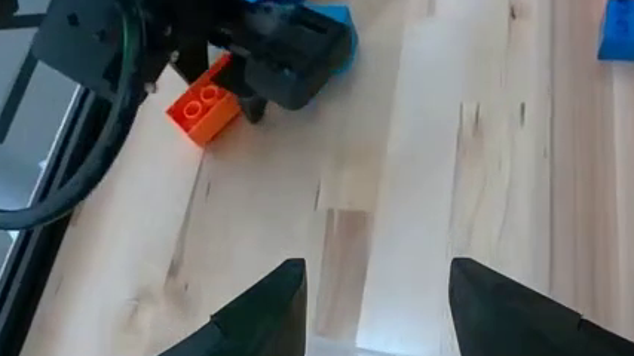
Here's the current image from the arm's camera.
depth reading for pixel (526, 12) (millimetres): 319
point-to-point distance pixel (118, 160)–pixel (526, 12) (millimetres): 310
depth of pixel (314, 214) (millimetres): 302
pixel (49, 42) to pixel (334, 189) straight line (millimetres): 171
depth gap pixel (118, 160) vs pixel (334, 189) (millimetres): 63
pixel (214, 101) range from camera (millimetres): 334
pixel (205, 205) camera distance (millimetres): 328
